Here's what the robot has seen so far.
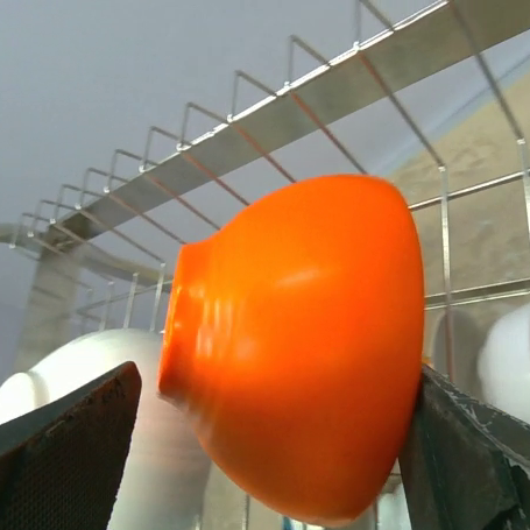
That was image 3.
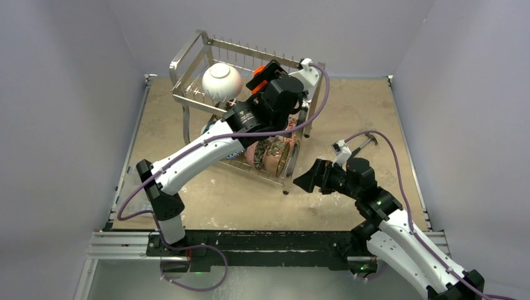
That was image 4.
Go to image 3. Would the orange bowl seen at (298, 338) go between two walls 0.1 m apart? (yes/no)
Yes.
